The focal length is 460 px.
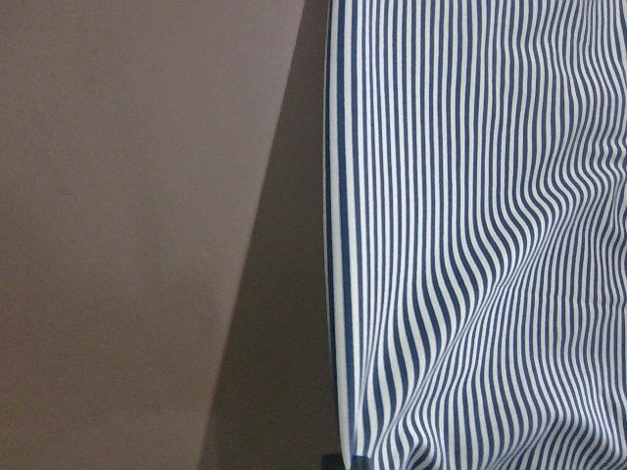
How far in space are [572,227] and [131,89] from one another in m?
0.231

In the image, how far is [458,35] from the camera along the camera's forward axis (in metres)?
0.230

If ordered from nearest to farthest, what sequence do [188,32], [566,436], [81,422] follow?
[81,422] < [188,32] < [566,436]

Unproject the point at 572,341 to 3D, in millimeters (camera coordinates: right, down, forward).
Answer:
(139, 56, 245)

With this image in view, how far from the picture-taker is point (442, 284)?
0.212 m

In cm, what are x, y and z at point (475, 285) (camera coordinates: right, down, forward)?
(7.7, 2.3, 21.8)

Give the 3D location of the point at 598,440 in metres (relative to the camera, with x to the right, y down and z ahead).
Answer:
(0.145, 0.103, 0.231)

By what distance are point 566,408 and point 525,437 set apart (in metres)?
0.028

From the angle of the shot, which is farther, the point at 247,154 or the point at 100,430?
the point at 247,154

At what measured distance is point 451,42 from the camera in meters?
0.228

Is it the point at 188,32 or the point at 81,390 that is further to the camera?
the point at 188,32

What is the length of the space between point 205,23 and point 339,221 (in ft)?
0.363

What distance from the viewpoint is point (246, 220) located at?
0.669ft

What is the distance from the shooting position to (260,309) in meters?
0.203

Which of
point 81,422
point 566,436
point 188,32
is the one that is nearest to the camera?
point 81,422

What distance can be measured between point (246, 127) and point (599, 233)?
0.200 metres

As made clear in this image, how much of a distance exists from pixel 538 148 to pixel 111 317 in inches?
8.76

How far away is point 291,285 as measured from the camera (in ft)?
0.684

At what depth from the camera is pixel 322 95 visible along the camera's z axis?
0.730ft

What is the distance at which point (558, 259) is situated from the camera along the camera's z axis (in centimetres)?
24.5

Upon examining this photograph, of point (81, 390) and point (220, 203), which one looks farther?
point (220, 203)

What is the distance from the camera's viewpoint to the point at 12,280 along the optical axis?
170 mm

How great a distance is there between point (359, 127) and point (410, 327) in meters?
0.090
